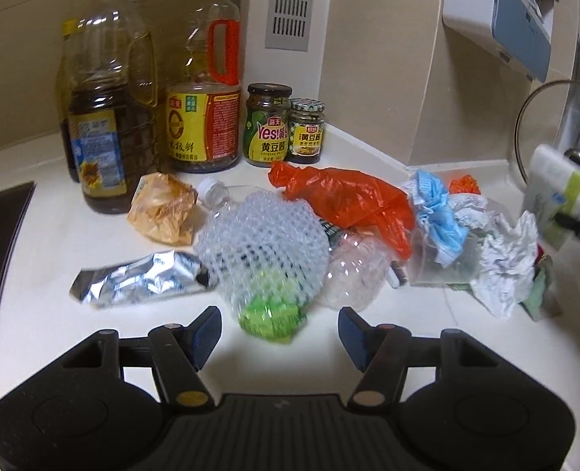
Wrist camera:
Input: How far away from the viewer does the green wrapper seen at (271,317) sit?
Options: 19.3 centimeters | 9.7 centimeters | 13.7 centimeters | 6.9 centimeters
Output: 19.3 centimeters
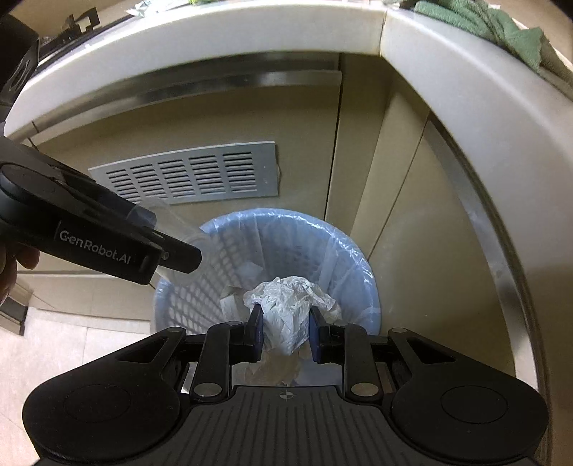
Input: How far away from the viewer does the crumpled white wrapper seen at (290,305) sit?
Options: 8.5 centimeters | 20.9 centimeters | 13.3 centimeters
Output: 13.3 centimeters
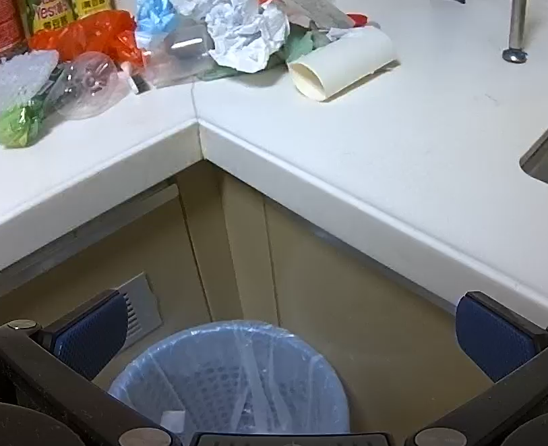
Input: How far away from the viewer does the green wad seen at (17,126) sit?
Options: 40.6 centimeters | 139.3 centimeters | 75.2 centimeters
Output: 40.6 centimeters
